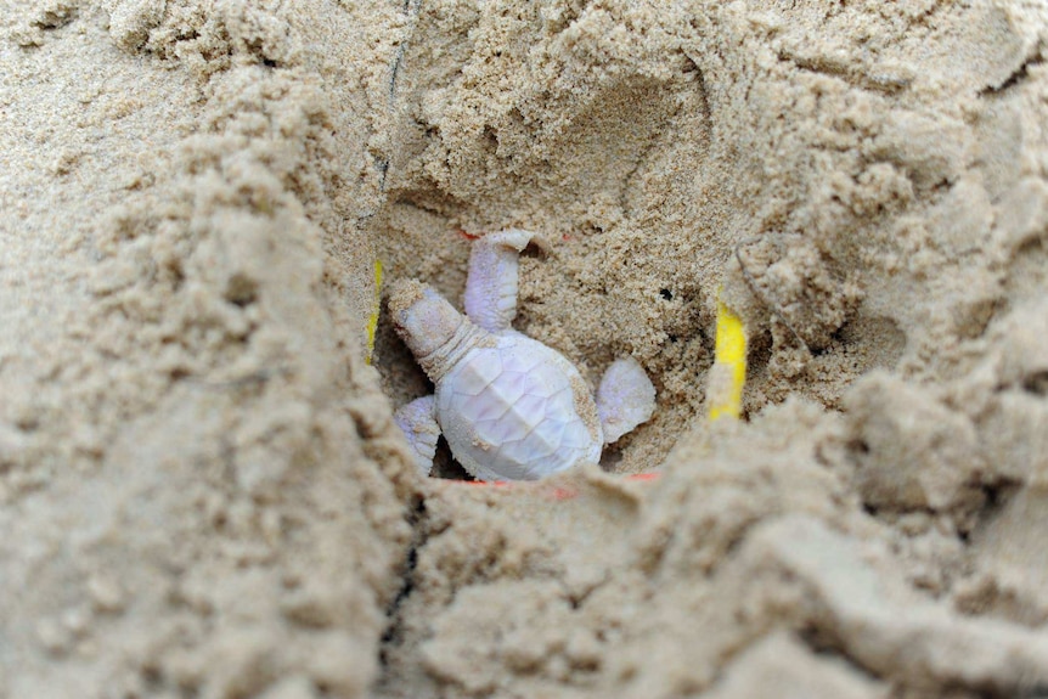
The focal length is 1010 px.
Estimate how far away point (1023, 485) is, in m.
0.163
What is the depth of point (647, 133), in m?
0.240
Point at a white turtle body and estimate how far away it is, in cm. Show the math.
Pixel: (506, 378)
Edges: (394, 286), (598, 456)
Span in pixels = √((598 - 394)² + (456 - 286)²) = 266 px
Physical span ≈ 6.8 cm
Distance from the camera = focal length · physical span / span in pixels = 1010 · 6.8 / 266 = 25.8 cm
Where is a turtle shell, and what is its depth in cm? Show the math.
Pixel: (517, 411)
Edges: (437, 387), (602, 437)
Span in pixels = √((602 - 437)² + (437 - 387)²) = 172 px
Physical span ≈ 4.4 cm
Distance from the camera = focal length · physical span / span in pixels = 1010 · 4.4 / 172 = 25.8 cm
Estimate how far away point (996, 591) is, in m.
0.159
